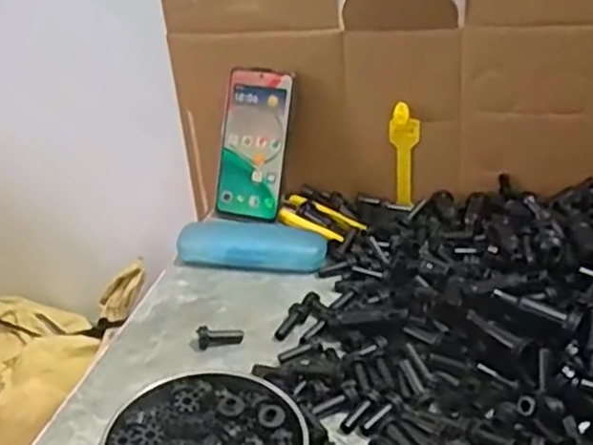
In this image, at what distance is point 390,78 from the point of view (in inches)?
31.88

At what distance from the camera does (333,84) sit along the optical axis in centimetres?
82.7

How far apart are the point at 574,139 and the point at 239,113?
36.3cm

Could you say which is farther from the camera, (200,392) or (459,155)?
(459,155)

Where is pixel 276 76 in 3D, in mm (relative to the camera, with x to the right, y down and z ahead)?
(-23, -164, 828)

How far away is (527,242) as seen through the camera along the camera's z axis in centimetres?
69.9

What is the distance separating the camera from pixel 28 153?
1121mm

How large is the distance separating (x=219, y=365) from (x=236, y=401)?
78 mm

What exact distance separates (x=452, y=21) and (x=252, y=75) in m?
0.225

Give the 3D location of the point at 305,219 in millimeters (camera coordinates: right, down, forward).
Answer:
(10, -4, 832)

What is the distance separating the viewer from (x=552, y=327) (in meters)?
0.585

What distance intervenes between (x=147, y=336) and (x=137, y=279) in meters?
0.313

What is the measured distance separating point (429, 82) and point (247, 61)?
202 mm

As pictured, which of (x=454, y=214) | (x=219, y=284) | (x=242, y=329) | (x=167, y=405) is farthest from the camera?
(x=454, y=214)

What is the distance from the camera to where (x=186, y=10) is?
0.819 meters

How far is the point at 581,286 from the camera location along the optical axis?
2.055 ft

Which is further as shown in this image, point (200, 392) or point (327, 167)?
point (327, 167)

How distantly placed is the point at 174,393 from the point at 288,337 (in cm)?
13.4

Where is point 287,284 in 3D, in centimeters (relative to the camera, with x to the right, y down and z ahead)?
(-0.9, 6.1, 73.3)

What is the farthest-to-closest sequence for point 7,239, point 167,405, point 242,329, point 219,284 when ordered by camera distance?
point 7,239 > point 219,284 > point 242,329 > point 167,405

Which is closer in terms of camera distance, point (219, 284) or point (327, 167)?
point (219, 284)

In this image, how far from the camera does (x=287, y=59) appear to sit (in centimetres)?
81.8

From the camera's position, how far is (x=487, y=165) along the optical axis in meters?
0.821
